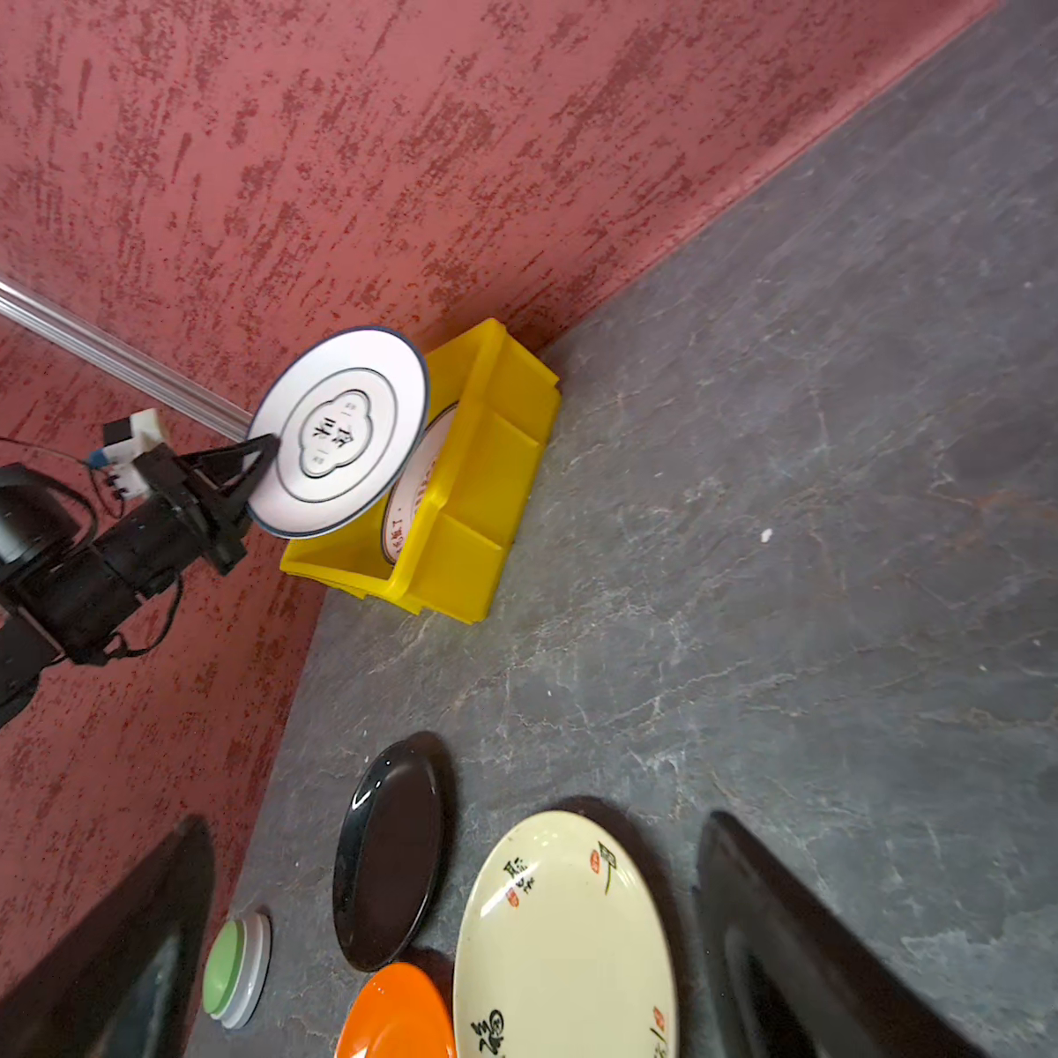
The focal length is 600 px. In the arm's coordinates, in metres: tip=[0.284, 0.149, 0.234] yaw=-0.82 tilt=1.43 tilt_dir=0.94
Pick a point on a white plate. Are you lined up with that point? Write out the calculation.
White plate: at (564, 972)
Going straight down, the gripper lands at: (1021, 1042)
Offset right in the image: about -0.184 m
Offset up in the image: about 0.054 m
Image right, in the arm's axes = (cos(yaw), sin(yaw)) = (cos(-0.82), sin(-0.82)) = (0.682, -0.731)
Image up, in the arm's axes = (-sin(yaw), cos(yaw)) = (0.731, 0.682)
Move = offset right * image right + offset up * image up = -0.184 * (0.682, -0.731) + 0.054 * (0.731, 0.682) = (-0.086, 0.171) m
Goal = tip + move = (0.284, 0.149) + (-0.086, 0.171) = (0.198, 0.320) m
Length of the move = sqrt((-0.086)^2 + 0.171^2) = 0.191 m
Lined up (within 0.02 m)? 0.191 >= 0.02, so no
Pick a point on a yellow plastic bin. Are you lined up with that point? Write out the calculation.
Yellow plastic bin: at (482, 368)
Going straight down, the gripper lands at: (1021, 1042)
Offset right in the image: about -0.088 m
Offset up in the image: about 0.417 m
Image right, in the arm's axes = (cos(yaw), sin(yaw)) = (cos(-0.82), sin(-0.82)) = (0.682, -0.731)
Image up, in the arm's axes = (-sin(yaw), cos(yaw)) = (0.731, 0.682)
Move = offset right * image right + offset up * image up = -0.088 * (0.682, -0.731) + 0.417 * (0.731, 0.682) = (0.245, 0.349) m
Goal = tip + move = (0.284, 0.149) + (0.245, 0.349) = (0.529, 0.498) m
Length of the move = sqrt(0.245^2 + 0.349^2) = 0.426 m
Lined up (within 0.02 m)? 0.426 >= 0.02, so no
